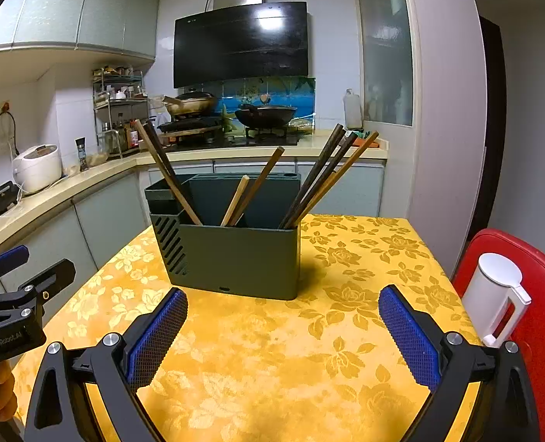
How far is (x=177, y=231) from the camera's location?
308 mm

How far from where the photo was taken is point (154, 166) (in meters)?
1.050

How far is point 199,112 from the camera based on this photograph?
113.6 centimetres

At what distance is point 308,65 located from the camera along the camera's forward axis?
3.746ft

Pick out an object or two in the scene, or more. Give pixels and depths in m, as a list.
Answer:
- holder [231, 248]: 0.300 m
- counter [285, 357]: 0.239 m

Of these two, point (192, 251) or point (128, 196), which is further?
point (128, 196)

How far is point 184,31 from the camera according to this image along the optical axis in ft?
3.543

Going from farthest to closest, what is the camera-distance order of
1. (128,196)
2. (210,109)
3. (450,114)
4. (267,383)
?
(210,109), (128,196), (450,114), (267,383)

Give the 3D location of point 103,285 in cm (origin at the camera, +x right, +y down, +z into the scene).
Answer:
(-31.4, 11.7, 34.8)

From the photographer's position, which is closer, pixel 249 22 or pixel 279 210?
pixel 279 210

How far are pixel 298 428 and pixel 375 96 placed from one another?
131.0 centimetres

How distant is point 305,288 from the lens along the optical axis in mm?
348

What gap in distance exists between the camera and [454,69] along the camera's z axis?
18.97 inches

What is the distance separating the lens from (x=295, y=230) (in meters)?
0.279

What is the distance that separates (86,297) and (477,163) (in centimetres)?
114.8

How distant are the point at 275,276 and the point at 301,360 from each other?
0.116m

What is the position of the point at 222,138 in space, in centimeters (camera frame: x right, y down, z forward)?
(-29.1, -48.2, 131.5)

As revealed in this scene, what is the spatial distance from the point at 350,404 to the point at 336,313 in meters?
0.134
